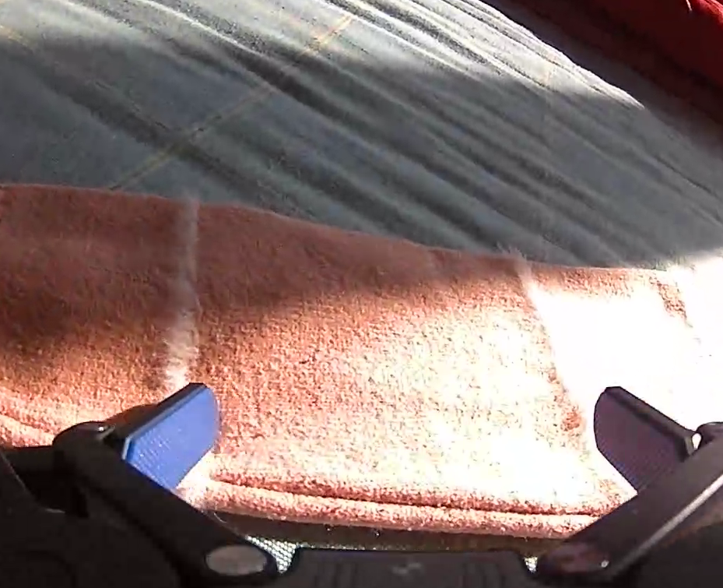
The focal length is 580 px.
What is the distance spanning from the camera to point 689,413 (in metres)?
0.21

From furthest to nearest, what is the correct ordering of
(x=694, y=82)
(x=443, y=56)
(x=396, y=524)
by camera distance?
(x=694, y=82), (x=443, y=56), (x=396, y=524)

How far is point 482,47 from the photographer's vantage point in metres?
0.42

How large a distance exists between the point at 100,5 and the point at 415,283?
23.7cm

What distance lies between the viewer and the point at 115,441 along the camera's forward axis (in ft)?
0.32

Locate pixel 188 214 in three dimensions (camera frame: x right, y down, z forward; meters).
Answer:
(-0.059, -0.026, 0.190)

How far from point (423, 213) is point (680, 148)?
34.2 cm

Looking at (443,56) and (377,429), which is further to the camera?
(443,56)

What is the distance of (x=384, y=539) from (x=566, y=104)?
14.35 inches

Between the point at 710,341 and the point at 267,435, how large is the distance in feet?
0.75

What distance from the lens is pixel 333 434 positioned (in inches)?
6.23

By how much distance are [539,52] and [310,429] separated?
435mm

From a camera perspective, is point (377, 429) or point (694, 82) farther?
point (694, 82)

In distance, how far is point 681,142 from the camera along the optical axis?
466 mm

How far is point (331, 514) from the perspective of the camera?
0.469ft

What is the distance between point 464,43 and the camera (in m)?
0.41

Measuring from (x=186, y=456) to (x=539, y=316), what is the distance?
0.483 ft

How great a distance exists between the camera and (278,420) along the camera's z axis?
0.15m

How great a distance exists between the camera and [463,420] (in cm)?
17.7

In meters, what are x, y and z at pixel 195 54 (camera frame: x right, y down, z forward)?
(-0.087, -0.121, 0.271)

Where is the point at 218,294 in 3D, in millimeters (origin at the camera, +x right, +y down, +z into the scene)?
(-44, 1, 173)

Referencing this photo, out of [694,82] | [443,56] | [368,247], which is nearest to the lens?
[368,247]

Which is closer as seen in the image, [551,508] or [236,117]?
[551,508]
